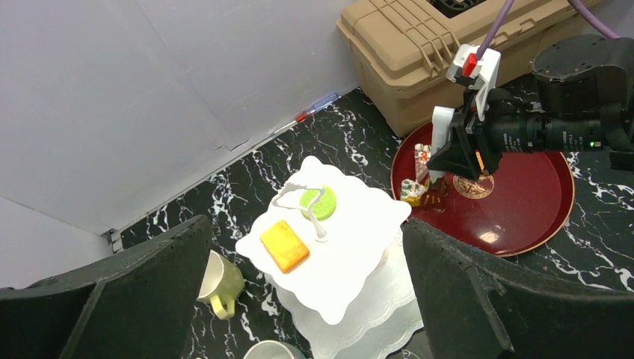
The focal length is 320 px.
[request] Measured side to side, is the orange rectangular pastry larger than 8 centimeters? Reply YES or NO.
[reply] NO.
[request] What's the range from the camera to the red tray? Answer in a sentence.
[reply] I'd say 56.3 centimeters.
